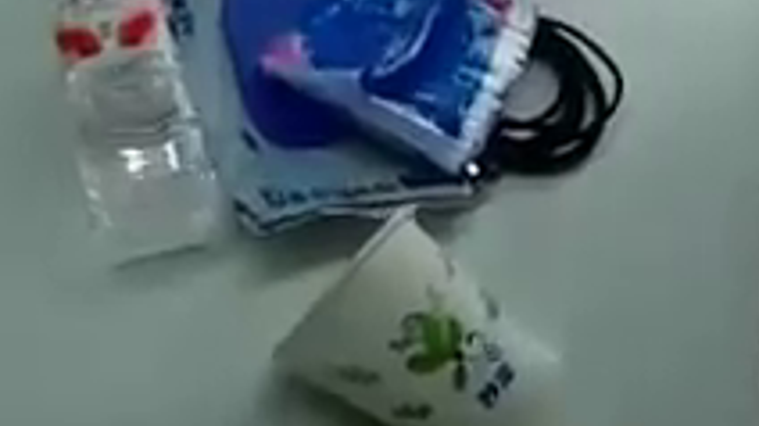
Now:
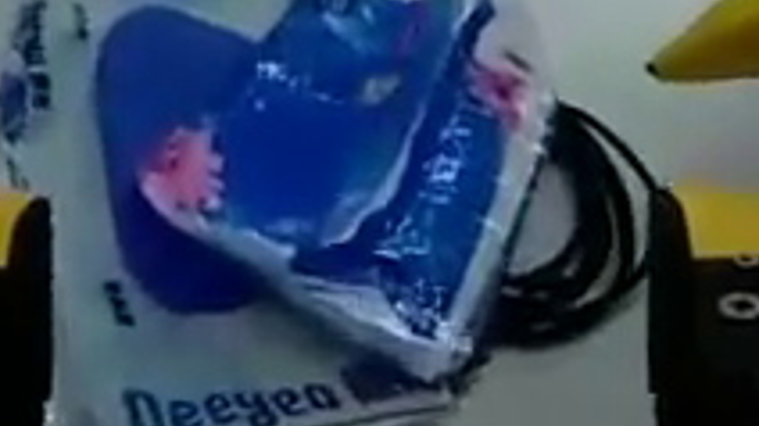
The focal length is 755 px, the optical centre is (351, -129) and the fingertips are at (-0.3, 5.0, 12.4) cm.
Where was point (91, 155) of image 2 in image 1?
[223, 58]
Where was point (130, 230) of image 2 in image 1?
[252, 101]
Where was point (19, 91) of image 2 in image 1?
[172, 25]
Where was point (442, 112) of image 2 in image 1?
[450, 12]
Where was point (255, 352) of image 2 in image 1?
[341, 165]
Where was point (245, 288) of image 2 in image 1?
[331, 129]
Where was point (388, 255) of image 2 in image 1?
[421, 99]
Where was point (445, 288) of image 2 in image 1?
[460, 114]
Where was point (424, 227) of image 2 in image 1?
[445, 85]
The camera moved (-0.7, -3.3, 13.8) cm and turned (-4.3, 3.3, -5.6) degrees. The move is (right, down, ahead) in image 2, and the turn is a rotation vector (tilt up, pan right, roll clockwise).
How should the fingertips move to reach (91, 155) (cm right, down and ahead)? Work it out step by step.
Same point in image 1: (223, 58)
Lens distortion: too large to triangulate
Depth by eye ≈ 21.6 cm
Right of the camera ≈ -8.2 cm
Down from the camera ≈ 9.0 cm
Offset = (right, down, depth) − fingertips = (-8.2, 9.0, 21.6) − (-0.3, 5.0, 12.4) = (-7.9, 4.0, 9.2) cm
If I closed now, would that point be between the fingertips? no
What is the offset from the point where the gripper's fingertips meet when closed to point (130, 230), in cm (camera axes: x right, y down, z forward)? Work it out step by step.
Same point in image 1: (252, 101)
Lens distortion: too large to triangulate
Depth by eye ≈ 19.9 cm
Right of the camera ≈ -6.5 cm
Down from the camera ≈ 10.7 cm
Offset = (right, down, depth) − fingertips = (-6.5, 10.7, 19.9) − (-0.3, 5.0, 12.4) = (-6.2, 5.7, 7.5) cm
If I closed now, would that point be between the fingertips? no
